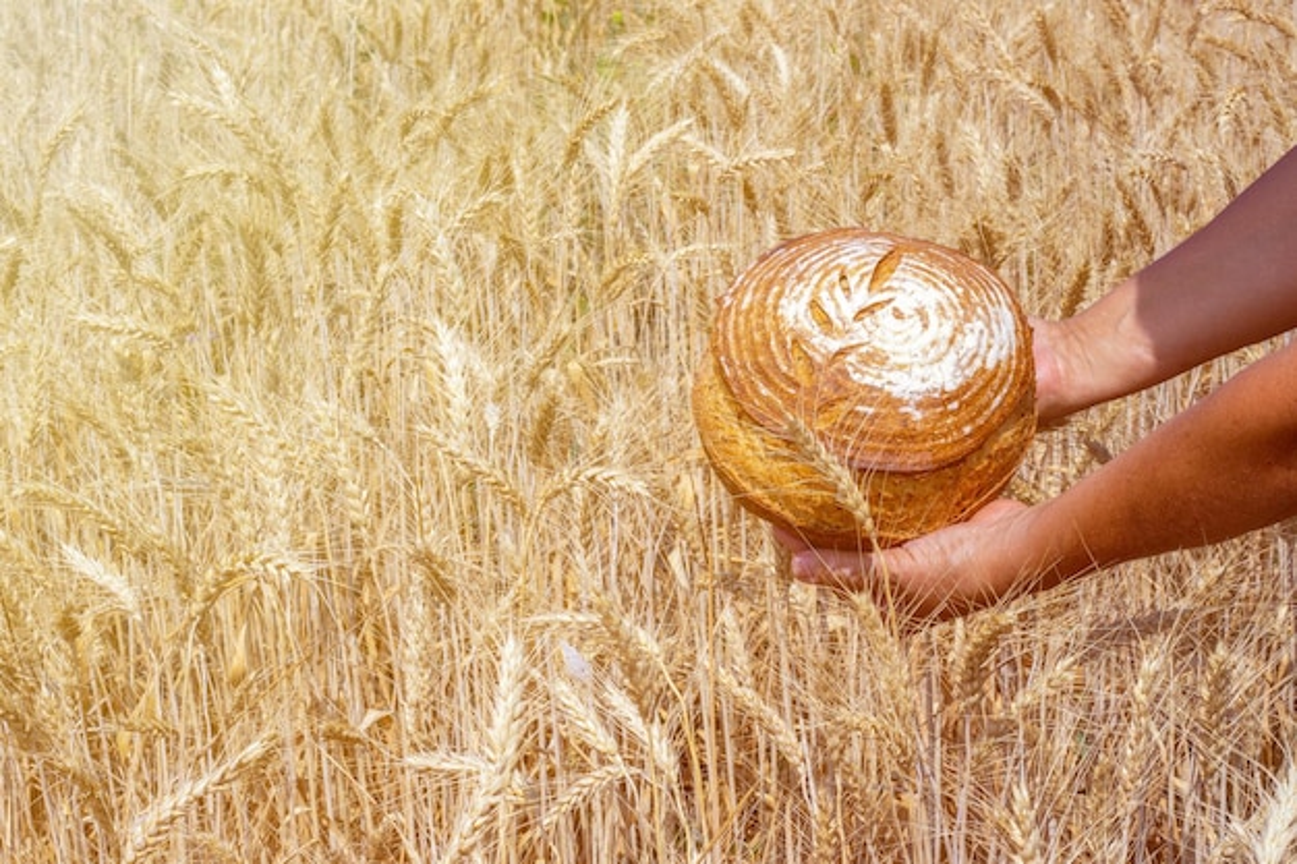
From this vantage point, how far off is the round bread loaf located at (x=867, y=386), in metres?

It's about 1.331 m away.

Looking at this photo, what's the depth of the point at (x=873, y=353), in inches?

The point at (x=873, y=353) sits about 52.6 in away.

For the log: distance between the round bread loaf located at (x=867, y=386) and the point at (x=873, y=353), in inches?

Around 0.9 in.

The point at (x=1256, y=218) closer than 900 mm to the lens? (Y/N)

N

